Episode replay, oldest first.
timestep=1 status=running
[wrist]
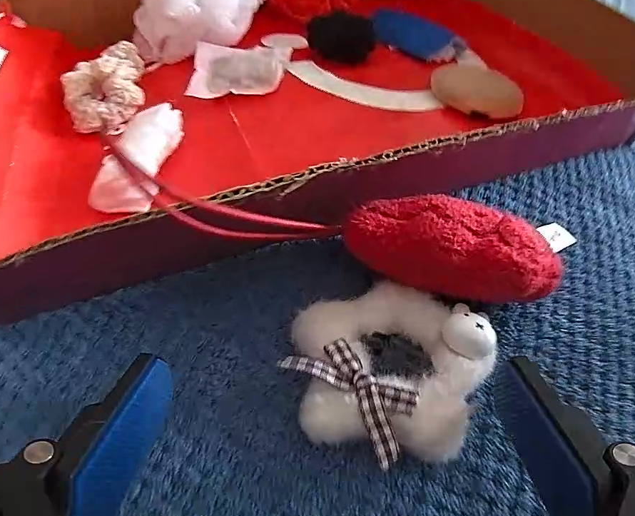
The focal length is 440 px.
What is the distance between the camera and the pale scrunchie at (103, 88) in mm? 199 millimeters
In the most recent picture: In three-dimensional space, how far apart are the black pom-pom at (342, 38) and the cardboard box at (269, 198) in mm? 166 millimeters
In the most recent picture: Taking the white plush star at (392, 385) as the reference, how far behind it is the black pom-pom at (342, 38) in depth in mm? 126 millimeters
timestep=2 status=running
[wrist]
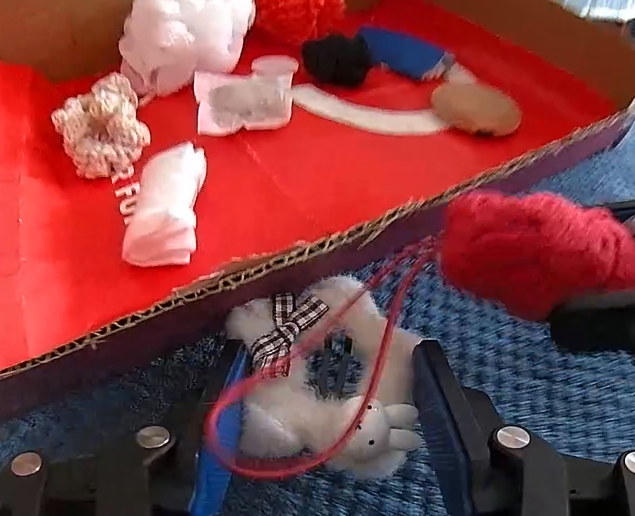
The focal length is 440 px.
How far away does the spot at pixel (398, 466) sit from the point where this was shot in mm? 109 millimeters
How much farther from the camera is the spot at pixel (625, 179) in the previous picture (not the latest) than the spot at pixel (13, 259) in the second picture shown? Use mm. 50 millimeters
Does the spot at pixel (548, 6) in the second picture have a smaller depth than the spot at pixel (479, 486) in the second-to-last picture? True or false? false
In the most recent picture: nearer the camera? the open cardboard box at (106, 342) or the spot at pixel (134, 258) the open cardboard box at (106, 342)
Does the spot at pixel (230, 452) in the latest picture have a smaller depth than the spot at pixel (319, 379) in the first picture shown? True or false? true
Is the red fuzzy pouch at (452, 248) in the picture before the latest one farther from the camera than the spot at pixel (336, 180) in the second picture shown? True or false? false
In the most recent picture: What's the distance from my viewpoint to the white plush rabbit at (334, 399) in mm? 111 millimeters
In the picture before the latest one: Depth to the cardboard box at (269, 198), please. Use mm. 122 millimeters
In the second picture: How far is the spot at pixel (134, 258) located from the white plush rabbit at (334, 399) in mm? 93 millimeters
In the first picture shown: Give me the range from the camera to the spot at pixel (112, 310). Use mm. 140 millimeters
